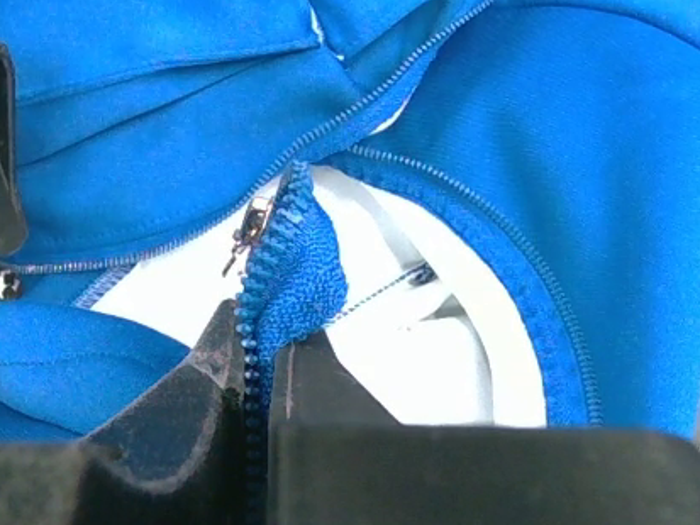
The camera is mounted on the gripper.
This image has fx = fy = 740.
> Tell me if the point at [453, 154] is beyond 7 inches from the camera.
Yes.
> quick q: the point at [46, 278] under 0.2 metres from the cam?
No.
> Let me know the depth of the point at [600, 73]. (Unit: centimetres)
28.5
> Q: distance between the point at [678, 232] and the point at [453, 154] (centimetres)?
9.0
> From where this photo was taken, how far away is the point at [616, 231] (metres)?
0.269
